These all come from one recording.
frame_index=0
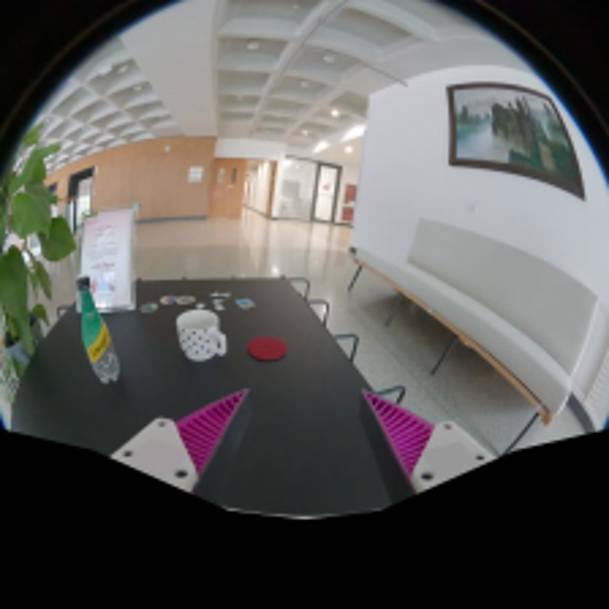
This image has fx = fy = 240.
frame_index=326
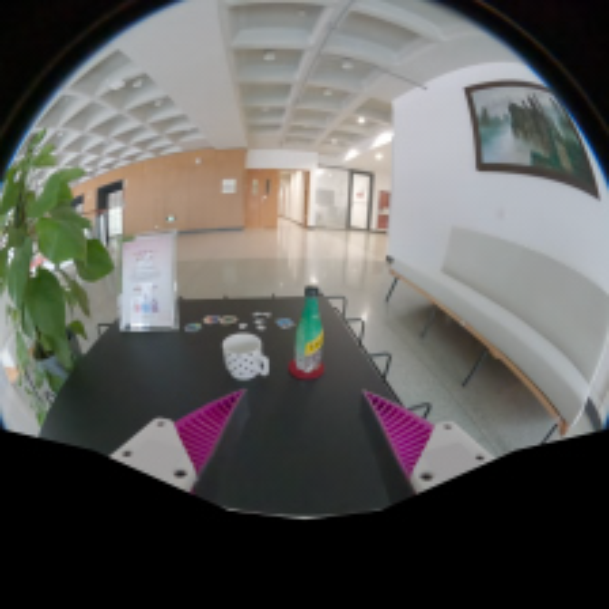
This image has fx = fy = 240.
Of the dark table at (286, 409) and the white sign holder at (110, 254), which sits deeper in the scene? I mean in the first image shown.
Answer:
The white sign holder.
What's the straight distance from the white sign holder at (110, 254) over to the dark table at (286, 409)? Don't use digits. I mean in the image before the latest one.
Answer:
Sixty-nine centimetres.
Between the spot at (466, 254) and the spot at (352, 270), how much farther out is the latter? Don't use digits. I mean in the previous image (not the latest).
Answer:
One hundred thirty-eight centimetres.
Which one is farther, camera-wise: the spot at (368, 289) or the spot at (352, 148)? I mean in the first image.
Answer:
The spot at (352, 148).
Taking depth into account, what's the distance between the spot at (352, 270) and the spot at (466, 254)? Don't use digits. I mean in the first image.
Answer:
One hundred fifty-four centimetres.
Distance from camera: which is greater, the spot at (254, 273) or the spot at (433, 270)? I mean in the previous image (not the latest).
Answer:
The spot at (254, 273).
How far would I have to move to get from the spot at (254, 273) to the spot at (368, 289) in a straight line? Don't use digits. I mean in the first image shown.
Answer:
One hundred seventeen centimetres.
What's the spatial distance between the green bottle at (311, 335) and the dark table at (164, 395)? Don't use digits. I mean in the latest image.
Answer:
Thirty-seven centimetres.
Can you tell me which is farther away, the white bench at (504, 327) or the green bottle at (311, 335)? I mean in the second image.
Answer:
The white bench.
